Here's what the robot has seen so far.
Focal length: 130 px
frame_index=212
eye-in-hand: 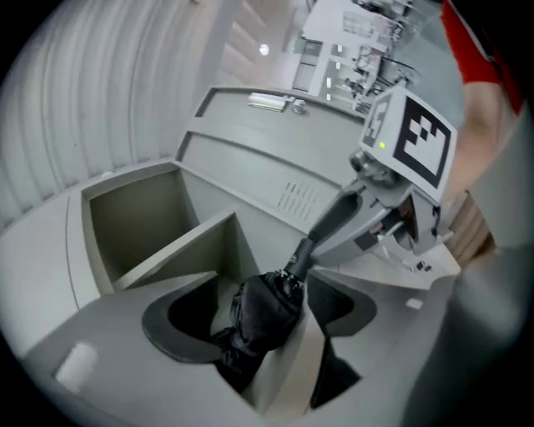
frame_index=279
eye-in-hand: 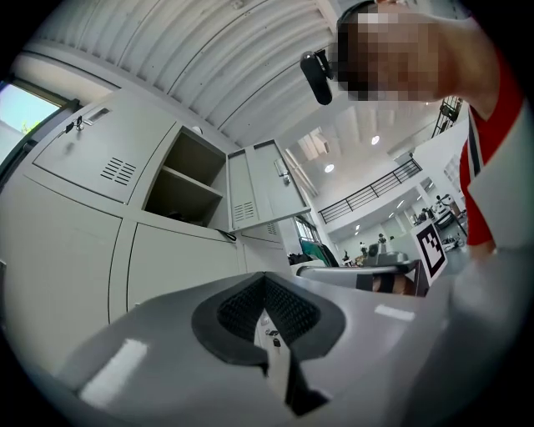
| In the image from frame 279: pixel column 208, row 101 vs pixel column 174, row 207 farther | pixel column 208, row 101 |
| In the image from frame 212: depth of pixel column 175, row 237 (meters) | 0.39 |
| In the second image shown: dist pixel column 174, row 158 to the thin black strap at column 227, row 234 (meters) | 0.47 |
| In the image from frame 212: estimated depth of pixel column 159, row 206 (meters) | 0.30 |
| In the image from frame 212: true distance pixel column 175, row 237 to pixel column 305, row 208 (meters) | 0.44 |
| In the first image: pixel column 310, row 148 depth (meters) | 0.20 |
